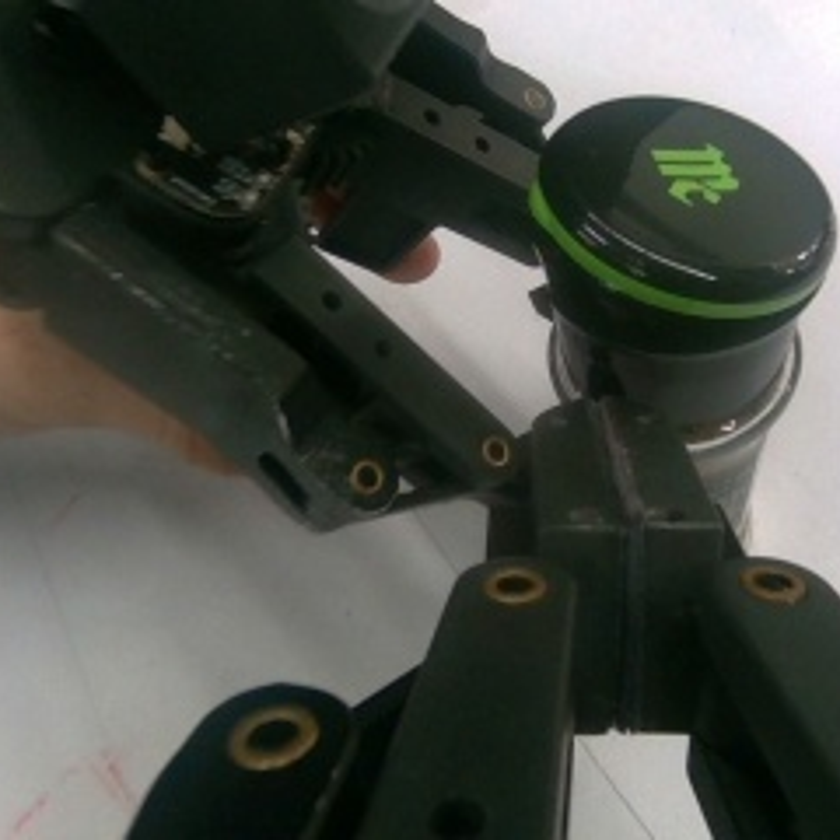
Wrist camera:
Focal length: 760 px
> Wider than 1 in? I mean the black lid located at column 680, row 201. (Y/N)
Y.
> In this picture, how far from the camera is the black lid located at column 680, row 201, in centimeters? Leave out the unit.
9.8
